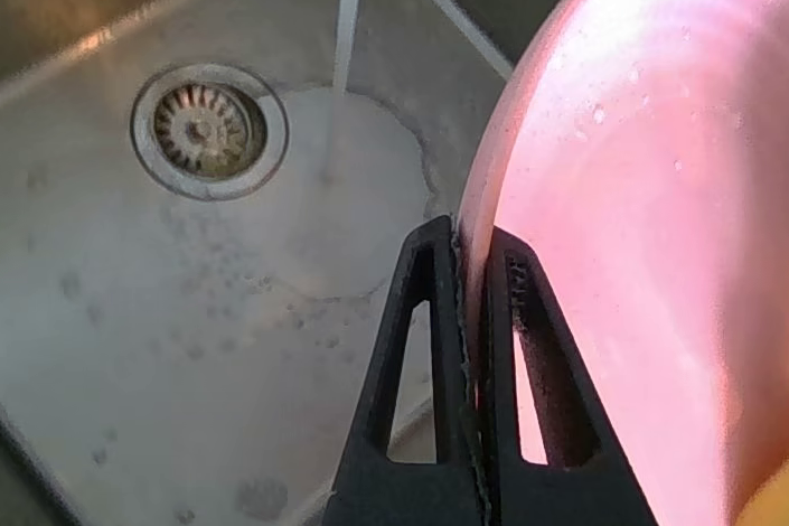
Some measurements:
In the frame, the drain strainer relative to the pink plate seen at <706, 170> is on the left.
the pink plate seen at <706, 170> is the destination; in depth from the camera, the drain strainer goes closer
